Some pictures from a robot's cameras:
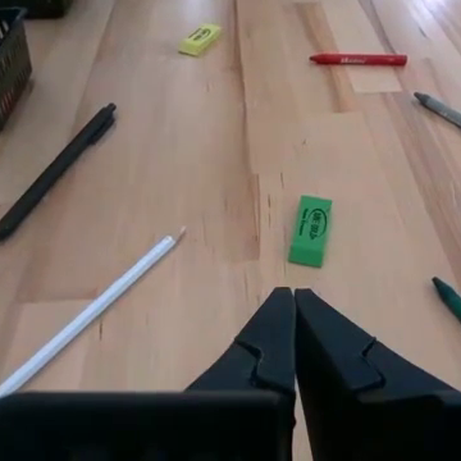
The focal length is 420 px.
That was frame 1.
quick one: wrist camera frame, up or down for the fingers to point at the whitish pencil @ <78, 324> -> Down
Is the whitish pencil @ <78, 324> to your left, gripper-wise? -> Yes
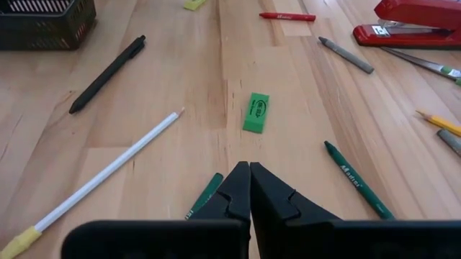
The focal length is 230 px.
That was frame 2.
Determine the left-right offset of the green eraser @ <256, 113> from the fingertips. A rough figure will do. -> 19 millimeters to the right
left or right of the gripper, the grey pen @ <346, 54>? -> Right
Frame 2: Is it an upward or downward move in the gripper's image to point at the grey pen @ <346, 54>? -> Up
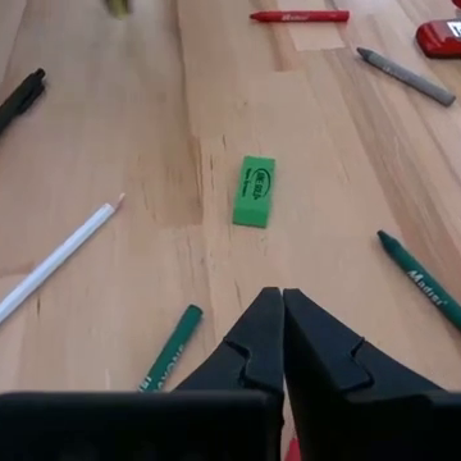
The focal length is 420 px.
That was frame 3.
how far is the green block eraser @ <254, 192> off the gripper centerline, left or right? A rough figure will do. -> 5 millimeters to the left
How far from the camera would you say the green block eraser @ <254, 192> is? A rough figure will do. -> 244 millimeters
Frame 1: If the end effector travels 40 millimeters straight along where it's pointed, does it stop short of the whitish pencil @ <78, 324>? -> Yes
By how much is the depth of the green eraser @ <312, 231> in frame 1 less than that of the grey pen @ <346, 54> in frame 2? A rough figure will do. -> 60 millimeters
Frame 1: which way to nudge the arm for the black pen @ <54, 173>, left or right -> Left
